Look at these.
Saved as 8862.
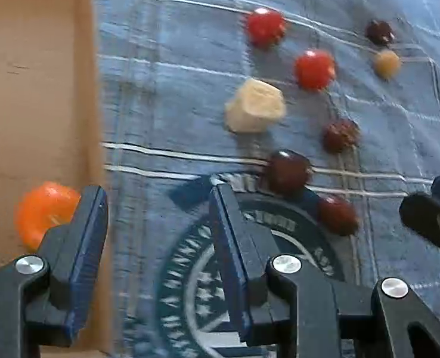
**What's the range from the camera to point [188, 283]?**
About 8 inches.

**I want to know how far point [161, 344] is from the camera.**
The depth is 7 inches.

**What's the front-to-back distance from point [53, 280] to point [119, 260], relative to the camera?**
That's about 4 inches.

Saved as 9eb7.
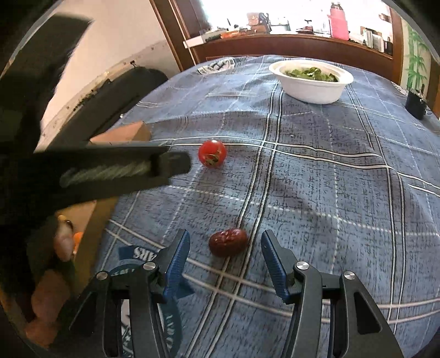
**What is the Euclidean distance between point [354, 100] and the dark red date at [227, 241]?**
13 inches or so.

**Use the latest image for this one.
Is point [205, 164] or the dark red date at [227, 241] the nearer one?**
That's the dark red date at [227, 241].

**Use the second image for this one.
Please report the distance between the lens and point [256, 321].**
Depth: 4 inches.

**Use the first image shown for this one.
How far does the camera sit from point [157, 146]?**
9 inches, roughly.

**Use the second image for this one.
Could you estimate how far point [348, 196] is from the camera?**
Looks like 5 inches.

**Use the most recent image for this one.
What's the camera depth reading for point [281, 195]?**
Roughly 6 inches from the viewpoint.

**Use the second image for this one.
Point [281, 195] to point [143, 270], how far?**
My estimate is 5 inches.

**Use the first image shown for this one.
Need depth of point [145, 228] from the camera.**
It's 8 inches away.

